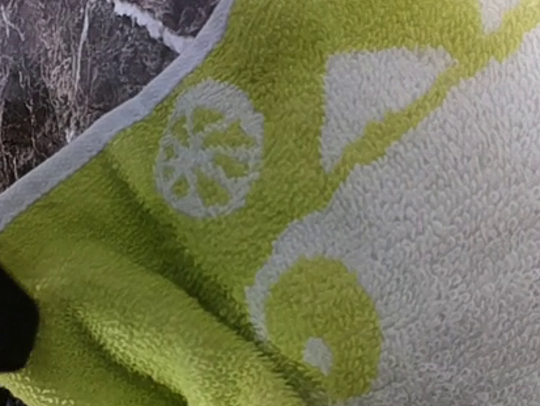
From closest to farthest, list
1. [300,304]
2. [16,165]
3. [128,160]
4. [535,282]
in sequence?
[535,282] < [300,304] < [128,160] < [16,165]

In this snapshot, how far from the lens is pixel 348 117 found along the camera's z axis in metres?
0.074

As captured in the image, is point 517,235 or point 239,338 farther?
point 239,338

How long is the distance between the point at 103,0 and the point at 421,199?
0.484ft

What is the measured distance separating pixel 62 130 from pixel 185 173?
108 mm

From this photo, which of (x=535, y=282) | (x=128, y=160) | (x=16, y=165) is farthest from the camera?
(x=16, y=165)

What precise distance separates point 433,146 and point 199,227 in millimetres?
50

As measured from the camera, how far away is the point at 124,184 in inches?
4.13

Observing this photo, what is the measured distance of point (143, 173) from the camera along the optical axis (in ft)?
0.341

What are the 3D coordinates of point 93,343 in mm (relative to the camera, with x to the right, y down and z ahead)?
(-36, 29, 84)

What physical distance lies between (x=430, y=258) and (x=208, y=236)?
46mm

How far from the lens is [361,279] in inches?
2.84

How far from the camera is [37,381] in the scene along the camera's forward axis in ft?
0.252

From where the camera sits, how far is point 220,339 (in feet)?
0.267

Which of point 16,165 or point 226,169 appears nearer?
point 226,169

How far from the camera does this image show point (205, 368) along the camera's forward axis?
0.078 m

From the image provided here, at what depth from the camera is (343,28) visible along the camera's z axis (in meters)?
0.075

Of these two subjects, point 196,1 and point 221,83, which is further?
point 196,1

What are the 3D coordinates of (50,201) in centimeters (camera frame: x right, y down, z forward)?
(-5.2, -0.1, 9.8)

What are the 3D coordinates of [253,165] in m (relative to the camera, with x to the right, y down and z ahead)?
(-0.003, -0.007, 0.087)

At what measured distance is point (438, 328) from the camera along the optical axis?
6.4 cm

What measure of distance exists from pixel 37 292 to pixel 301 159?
6.0 cm

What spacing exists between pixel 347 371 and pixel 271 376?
14 millimetres
